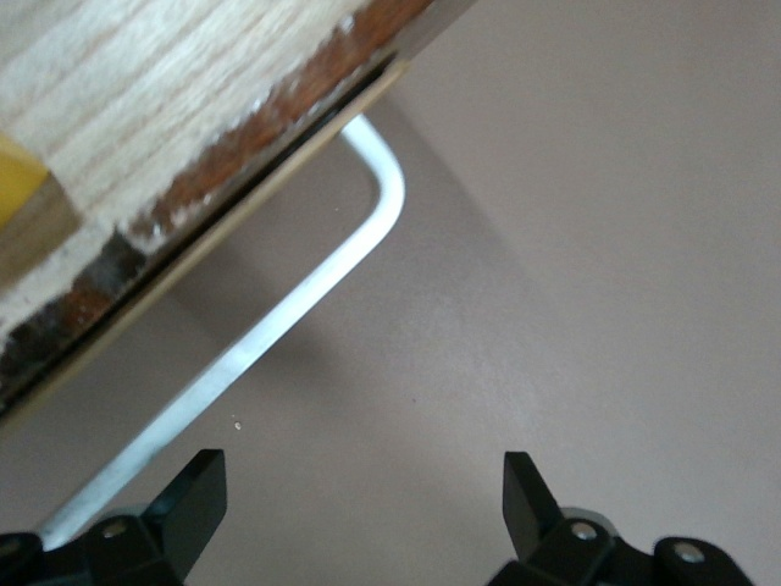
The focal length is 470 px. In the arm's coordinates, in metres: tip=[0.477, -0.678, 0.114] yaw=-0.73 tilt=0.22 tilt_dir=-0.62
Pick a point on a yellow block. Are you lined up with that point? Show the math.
Yellow block: at (22, 173)
Going straight down, the gripper lands at: (332, 391)
Gap right in the image ≈ -0.092 m
Gap up in the image ≈ 0.100 m
Image right, in the arm's axes = (cos(yaw), sin(yaw)) = (cos(-0.73), sin(-0.73)) = (0.745, -0.667)
Image up, in the arm's axes = (-sin(yaw), cos(yaw)) = (0.667, 0.745)
Move = gap right × image right + gap up × image up = -0.092 × (0.745, -0.667) + 0.100 × (0.667, 0.745) = (-0.002, 0.136) m
Target = tip + move = (0.477, -0.678) + (-0.002, 0.136) = (0.475, -0.542) m
Length of the move = √((-0.002)² + 0.136²) = 0.136 m
Lined up (within 0.02 m)? 0.136 ≥ 0.02, so no
